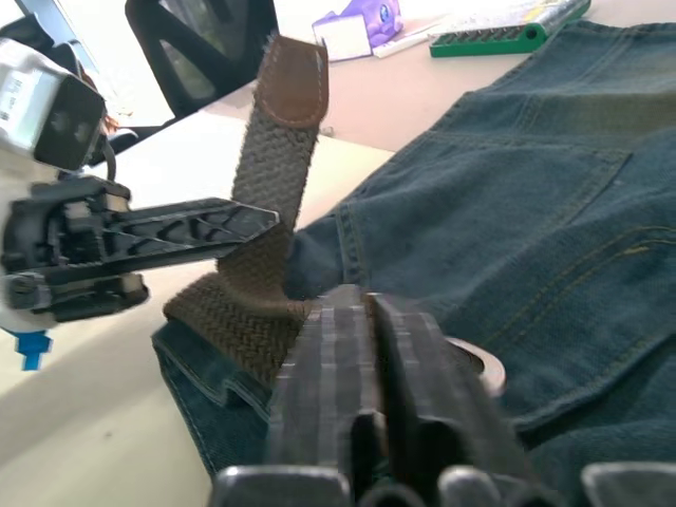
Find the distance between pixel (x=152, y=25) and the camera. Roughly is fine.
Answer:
1.00 metres
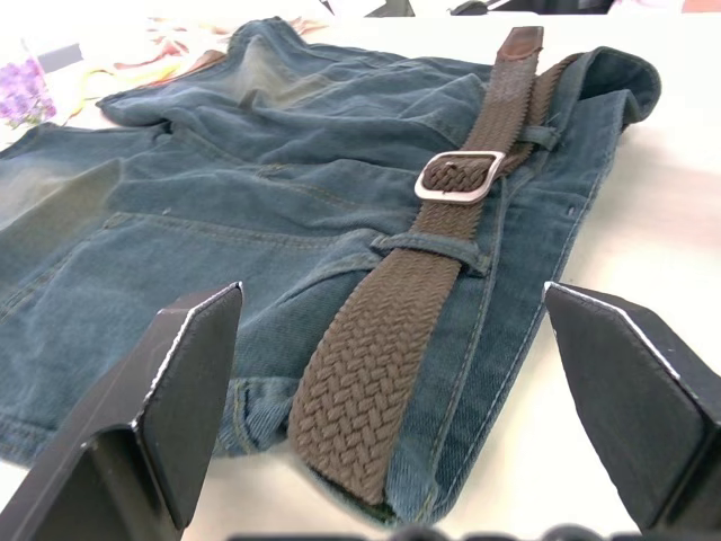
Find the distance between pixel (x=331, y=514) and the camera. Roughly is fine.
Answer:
0.14 metres
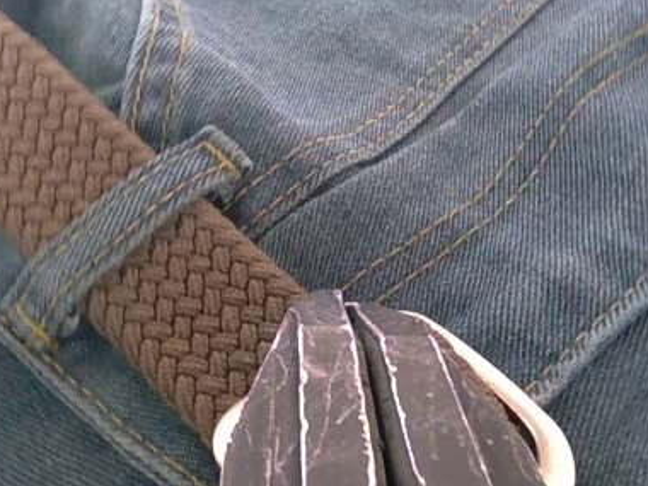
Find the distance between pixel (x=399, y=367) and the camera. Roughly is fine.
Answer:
0.07 metres
